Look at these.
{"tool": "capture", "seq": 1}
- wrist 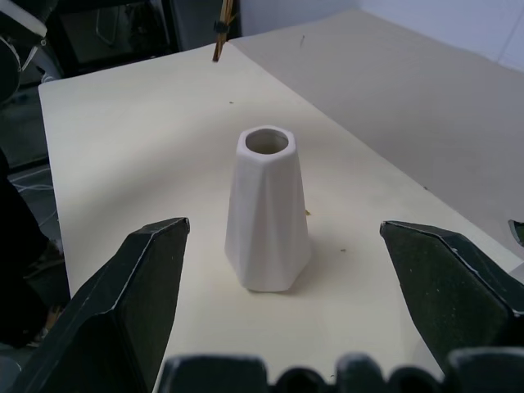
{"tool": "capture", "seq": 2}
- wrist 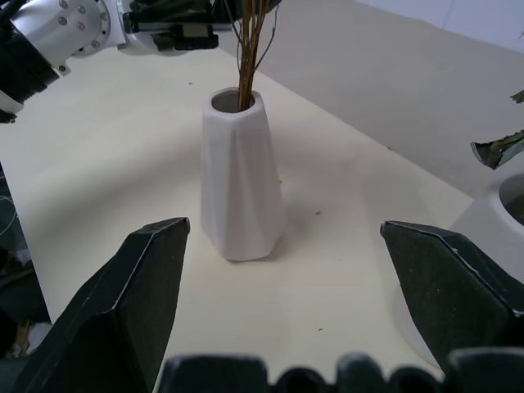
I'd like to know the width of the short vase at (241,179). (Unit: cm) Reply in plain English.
It's about 5.8 centimeters across.
